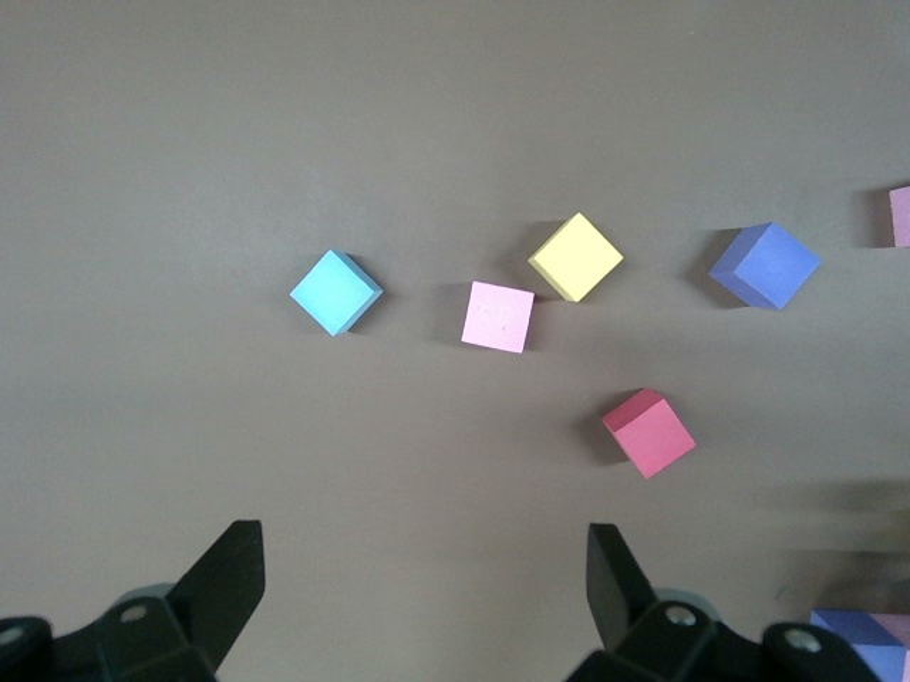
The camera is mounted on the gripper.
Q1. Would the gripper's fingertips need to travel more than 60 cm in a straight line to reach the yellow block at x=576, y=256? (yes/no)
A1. no

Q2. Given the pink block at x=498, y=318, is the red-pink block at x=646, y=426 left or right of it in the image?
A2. right

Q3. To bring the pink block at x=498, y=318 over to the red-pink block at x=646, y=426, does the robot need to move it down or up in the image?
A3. down

